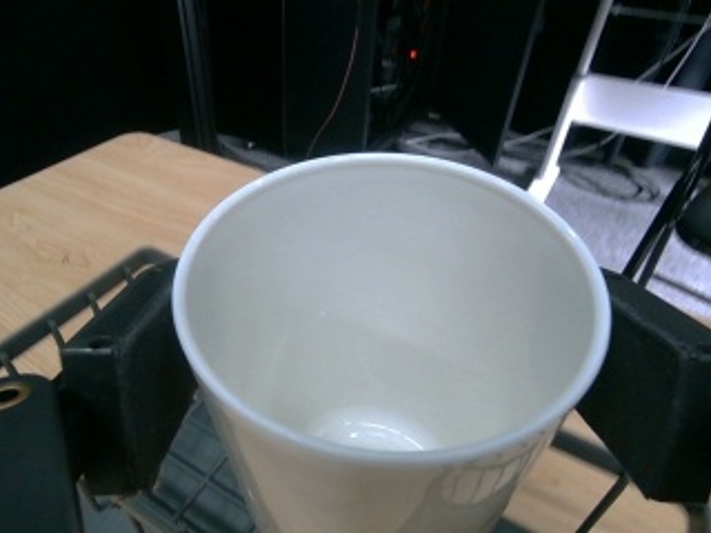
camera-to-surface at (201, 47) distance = 130.9 cm
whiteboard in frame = no
